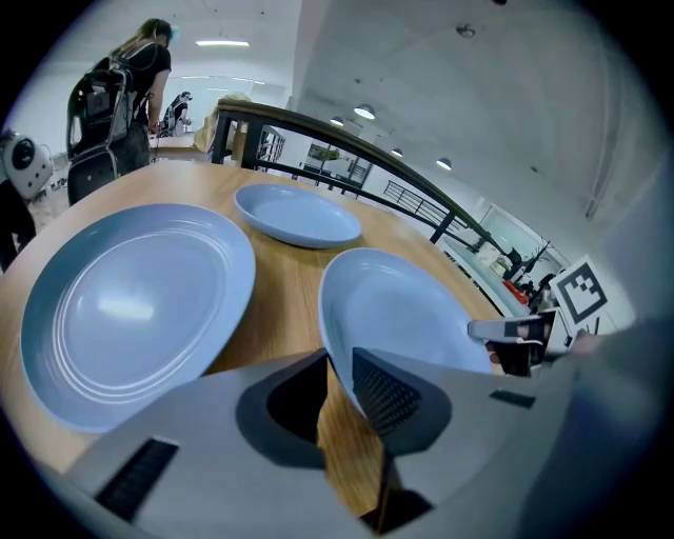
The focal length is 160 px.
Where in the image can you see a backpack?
(122, 91)

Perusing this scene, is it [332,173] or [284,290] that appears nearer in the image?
[284,290]

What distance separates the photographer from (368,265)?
20.1cm

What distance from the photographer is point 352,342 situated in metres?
0.140

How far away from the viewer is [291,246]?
0.763ft

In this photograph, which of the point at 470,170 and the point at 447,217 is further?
the point at 470,170

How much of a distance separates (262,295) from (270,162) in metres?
0.720

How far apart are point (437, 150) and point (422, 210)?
2212 mm

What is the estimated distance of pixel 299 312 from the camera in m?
0.157

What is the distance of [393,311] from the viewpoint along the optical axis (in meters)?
0.182

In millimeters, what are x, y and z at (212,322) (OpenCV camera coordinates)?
(-99, 41, 104)

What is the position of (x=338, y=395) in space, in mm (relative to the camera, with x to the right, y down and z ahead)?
(2, 107, 116)

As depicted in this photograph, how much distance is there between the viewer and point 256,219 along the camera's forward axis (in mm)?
195

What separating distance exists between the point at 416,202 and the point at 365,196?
6.114m

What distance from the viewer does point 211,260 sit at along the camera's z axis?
0.480ft

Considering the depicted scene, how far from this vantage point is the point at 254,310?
138 millimetres

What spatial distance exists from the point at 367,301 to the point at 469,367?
0.523 feet

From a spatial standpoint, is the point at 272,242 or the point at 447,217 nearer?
the point at 272,242
